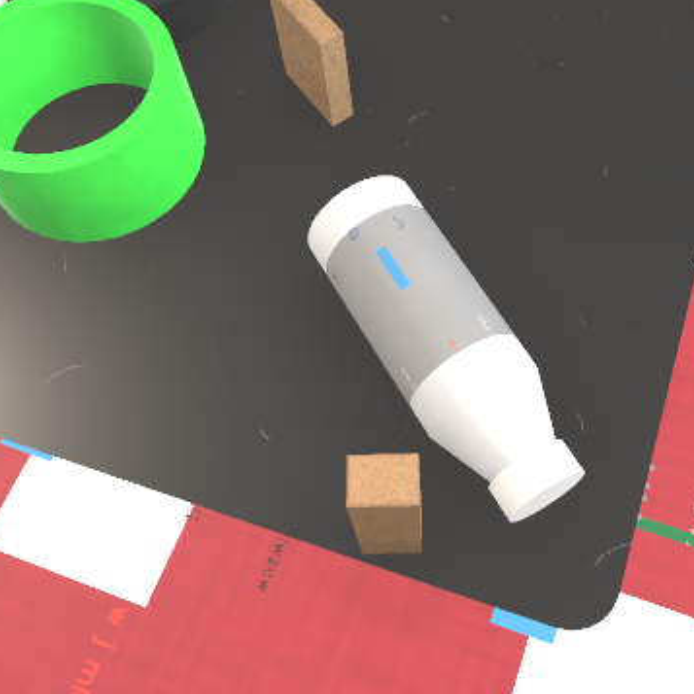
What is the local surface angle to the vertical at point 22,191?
0°
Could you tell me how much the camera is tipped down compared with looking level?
65°
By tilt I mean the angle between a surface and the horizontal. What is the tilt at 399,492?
1°
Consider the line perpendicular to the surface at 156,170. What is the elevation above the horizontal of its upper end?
0°
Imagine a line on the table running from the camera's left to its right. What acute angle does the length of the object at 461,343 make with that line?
61°
